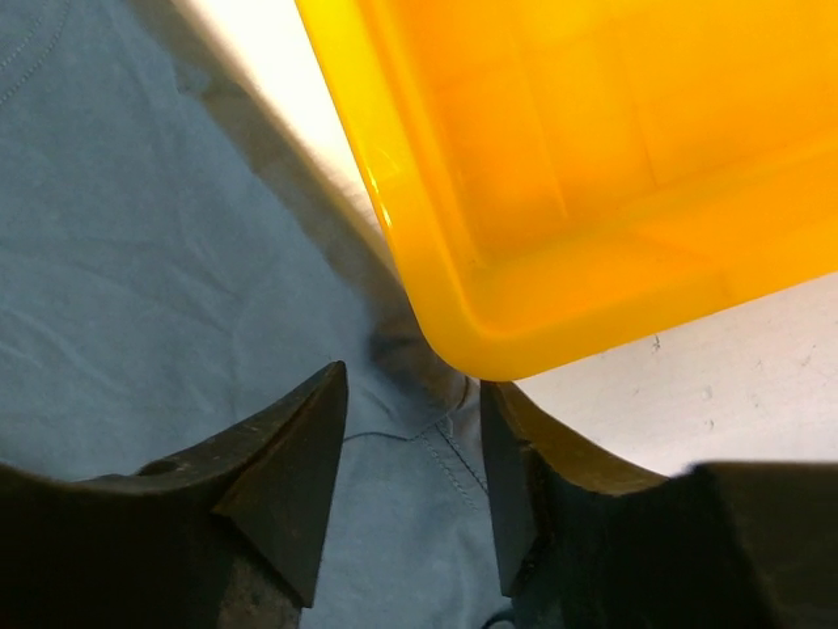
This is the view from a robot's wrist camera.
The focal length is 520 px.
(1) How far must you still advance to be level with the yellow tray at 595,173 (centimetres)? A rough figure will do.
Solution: approx. 6 cm
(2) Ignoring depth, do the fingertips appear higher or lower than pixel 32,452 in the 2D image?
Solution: higher
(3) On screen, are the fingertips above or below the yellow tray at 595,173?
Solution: below
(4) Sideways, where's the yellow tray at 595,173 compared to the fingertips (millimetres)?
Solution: right 57 mm
